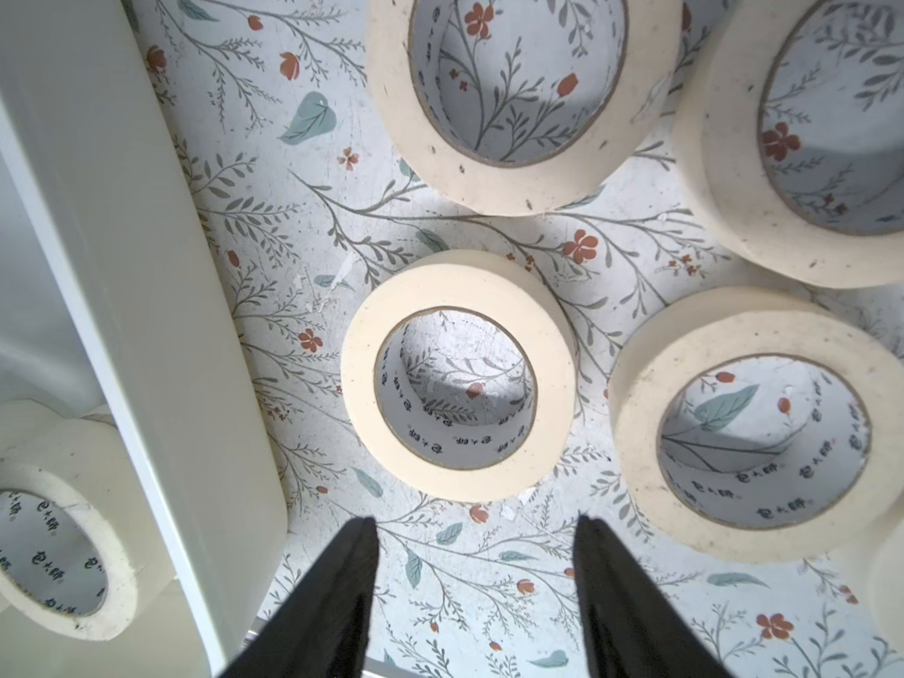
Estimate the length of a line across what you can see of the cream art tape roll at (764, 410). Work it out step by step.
Real span ≈ 11.5 cm
Opposite edges: (692, 547), (822, 310)
Span in the image = √((822 - 692)² + (547 - 310)²) = 270 px
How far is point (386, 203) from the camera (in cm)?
21.1
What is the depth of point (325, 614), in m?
0.067
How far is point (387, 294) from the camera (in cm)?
18.6
